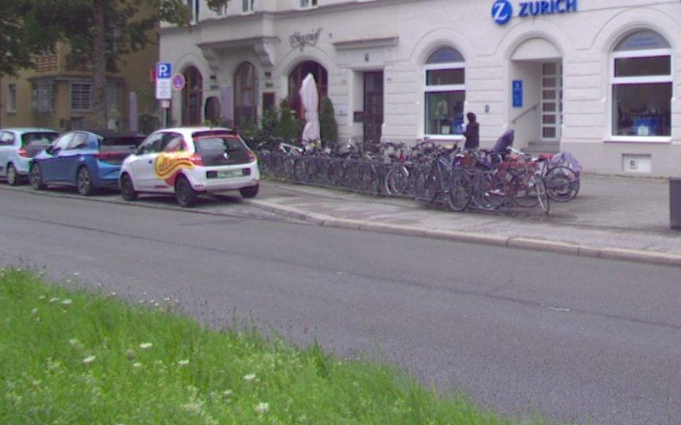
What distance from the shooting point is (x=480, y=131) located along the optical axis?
21943 mm

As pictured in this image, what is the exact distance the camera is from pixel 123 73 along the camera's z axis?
4847cm

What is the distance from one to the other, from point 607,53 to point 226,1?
40.2 ft

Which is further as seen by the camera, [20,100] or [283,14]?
[20,100]

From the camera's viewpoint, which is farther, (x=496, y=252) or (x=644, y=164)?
(x=644, y=164)

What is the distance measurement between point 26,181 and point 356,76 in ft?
35.1

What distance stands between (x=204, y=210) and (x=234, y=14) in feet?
54.2

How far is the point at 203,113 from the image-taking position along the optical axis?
36.1 meters

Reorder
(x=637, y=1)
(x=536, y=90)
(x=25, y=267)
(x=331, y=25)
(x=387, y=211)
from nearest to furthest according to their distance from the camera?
(x=25, y=267), (x=387, y=211), (x=637, y=1), (x=536, y=90), (x=331, y=25)

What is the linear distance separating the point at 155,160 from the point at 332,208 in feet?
14.1

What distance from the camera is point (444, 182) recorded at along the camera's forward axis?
15584mm

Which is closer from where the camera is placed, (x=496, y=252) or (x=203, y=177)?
(x=496, y=252)

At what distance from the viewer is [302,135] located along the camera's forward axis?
93.6ft

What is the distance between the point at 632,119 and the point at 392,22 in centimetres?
832

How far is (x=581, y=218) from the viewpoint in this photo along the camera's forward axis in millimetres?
13982

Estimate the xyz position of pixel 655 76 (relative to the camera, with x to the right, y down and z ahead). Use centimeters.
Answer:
(947, -392, 2459)

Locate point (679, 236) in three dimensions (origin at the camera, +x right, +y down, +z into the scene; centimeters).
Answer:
(456, 35, 1114)

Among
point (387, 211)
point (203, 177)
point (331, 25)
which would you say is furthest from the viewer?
point (331, 25)

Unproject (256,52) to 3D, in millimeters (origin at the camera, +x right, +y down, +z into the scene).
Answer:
(-3081, -5792, 32259)

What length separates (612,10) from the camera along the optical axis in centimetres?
2093

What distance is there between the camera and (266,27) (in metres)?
31.9

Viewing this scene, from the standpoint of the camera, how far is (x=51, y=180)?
2284 centimetres

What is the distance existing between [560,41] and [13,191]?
50.5ft
